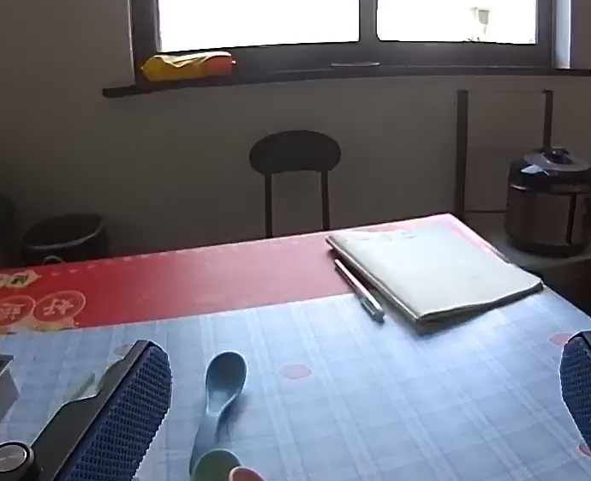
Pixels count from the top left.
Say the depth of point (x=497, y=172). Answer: Depth: 163.5 cm.
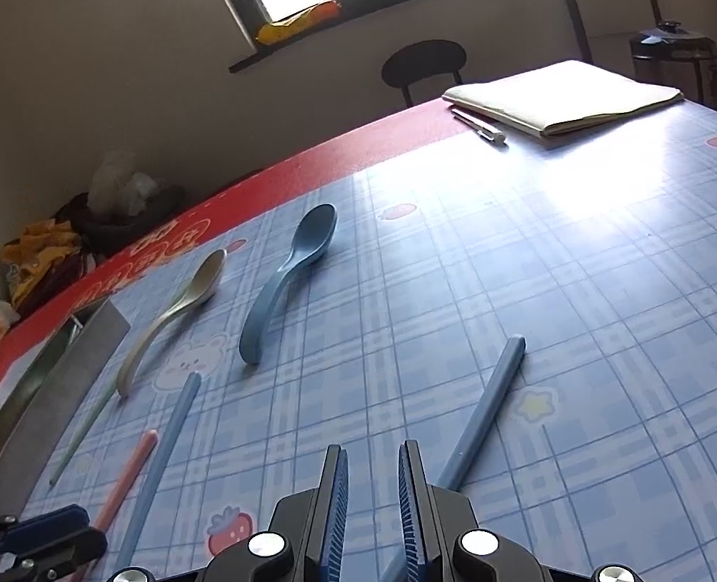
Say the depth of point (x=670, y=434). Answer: Depth: 11.6 cm.
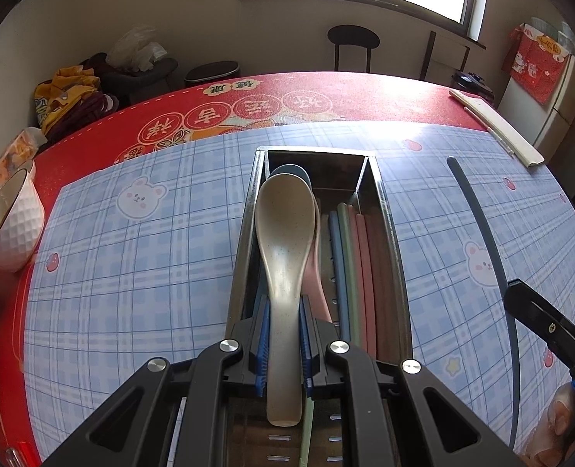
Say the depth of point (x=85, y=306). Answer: Depth: 14.6 cm.
